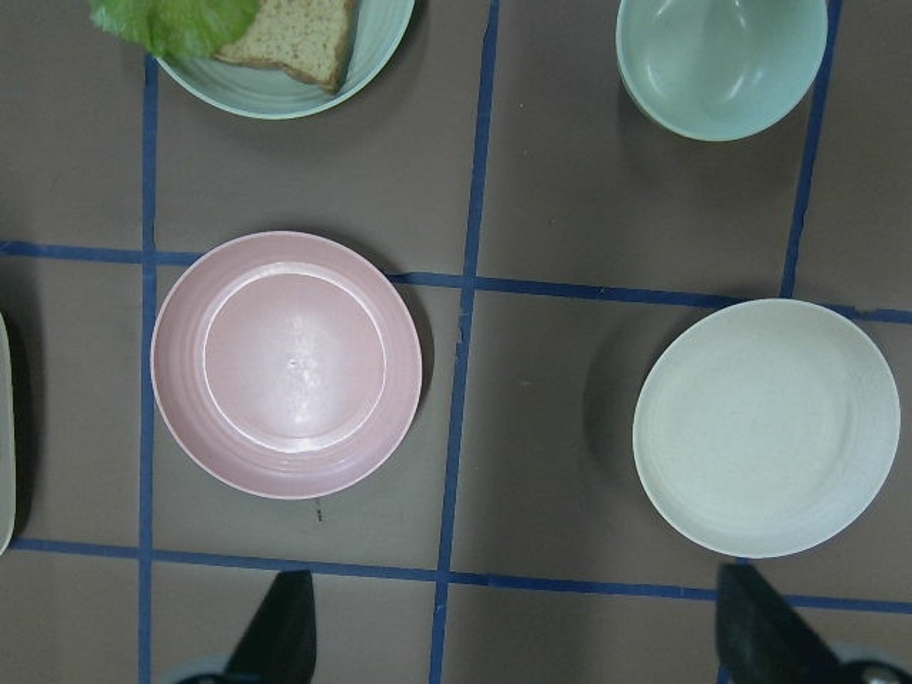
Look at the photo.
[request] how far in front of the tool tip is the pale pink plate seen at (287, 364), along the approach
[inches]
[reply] Roughly 13.7 inches.
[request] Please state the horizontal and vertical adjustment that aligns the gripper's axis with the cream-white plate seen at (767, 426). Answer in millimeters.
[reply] You'd move 224 millimeters right and 46 millimeters down.
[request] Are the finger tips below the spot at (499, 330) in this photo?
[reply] Yes.
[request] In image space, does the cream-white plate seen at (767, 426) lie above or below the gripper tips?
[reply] In the photo, the cream-white plate seen at (767, 426) is above the gripper tips.
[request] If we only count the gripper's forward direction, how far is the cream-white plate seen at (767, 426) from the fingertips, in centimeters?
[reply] That'd be 35.2 centimeters.
